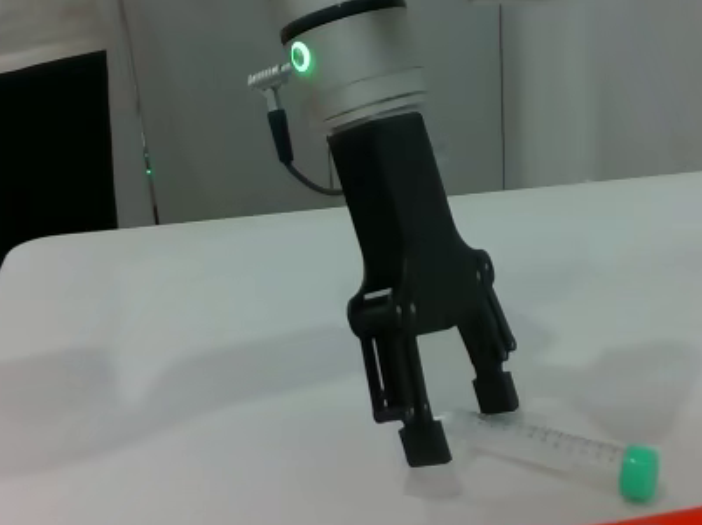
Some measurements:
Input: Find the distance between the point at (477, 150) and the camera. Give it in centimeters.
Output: That's 205.9 cm.
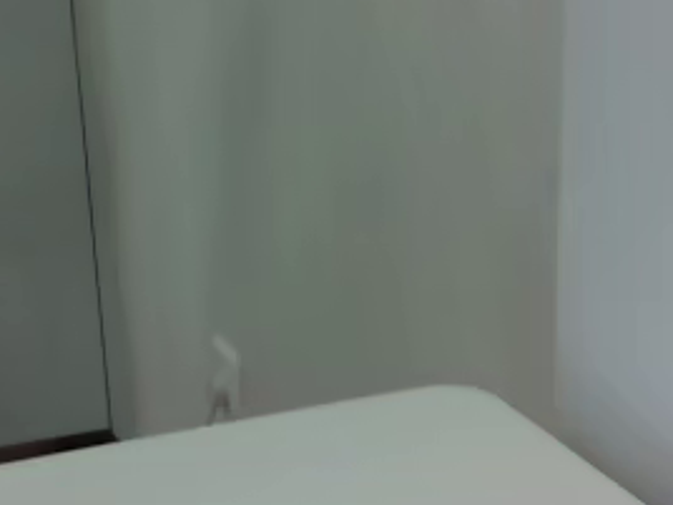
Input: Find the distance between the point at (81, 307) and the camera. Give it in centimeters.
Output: That's 196.0 cm.
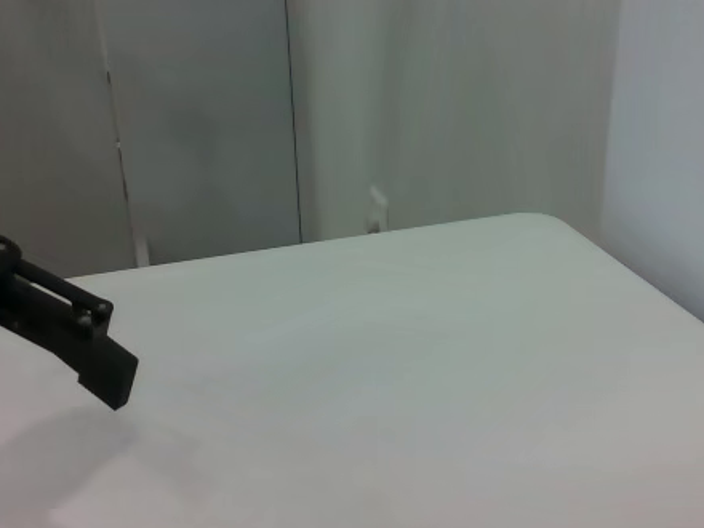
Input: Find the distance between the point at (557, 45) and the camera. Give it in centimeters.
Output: That's 80.8 cm.
